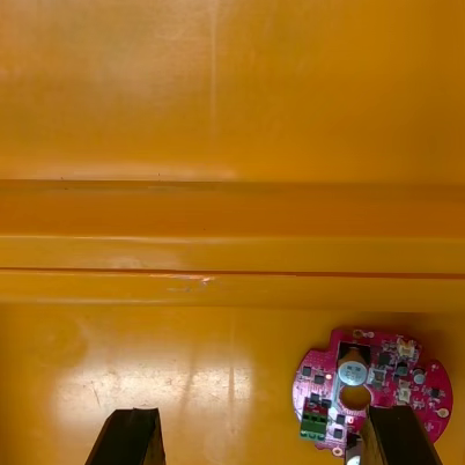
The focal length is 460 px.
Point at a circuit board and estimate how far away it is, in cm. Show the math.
Location: (332, 395)
Edges: (293, 399), (447, 375)
Apparent span = sqrt((447 - 293)^2 + (399 - 375)^2) = 156 px
Physical span: about 9.0 cm
Depth = focal length * physical span / apparent span = 460 * 9.0 / 156 = 26.5 cm
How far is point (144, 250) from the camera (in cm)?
18.0
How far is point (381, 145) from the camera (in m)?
0.23
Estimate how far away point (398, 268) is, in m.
0.18
